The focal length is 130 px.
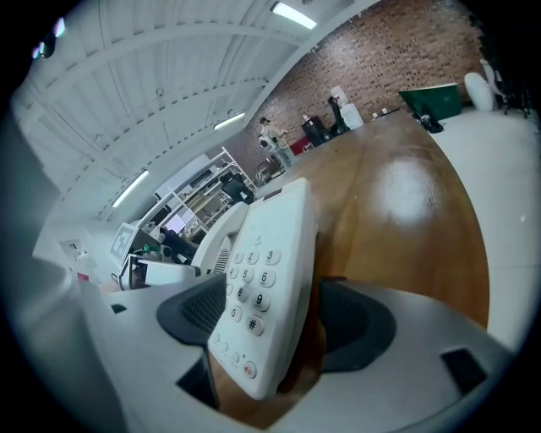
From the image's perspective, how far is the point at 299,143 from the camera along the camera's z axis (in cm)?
316.2

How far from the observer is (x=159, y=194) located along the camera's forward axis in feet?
13.996

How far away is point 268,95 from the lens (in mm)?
2994

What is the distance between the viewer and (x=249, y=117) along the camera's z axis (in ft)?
12.948

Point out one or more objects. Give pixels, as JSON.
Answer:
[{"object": "phone", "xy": [258, 280]}]

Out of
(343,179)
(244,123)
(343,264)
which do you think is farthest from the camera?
(244,123)

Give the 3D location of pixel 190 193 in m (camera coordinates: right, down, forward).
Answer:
(-2.163, -0.558, 3.055)

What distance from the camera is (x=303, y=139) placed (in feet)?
9.970

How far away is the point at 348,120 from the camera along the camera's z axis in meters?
2.006

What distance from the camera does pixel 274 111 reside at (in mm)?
3303

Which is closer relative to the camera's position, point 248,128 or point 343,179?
point 343,179

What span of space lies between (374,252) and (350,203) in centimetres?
9.2

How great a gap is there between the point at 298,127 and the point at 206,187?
125.37 inches

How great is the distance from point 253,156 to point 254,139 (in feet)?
2.891

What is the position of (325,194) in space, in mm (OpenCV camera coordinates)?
(105, -37, 235)

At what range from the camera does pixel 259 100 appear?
3.223 m

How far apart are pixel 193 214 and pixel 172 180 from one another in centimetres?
328.4

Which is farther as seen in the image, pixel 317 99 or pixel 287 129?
pixel 287 129
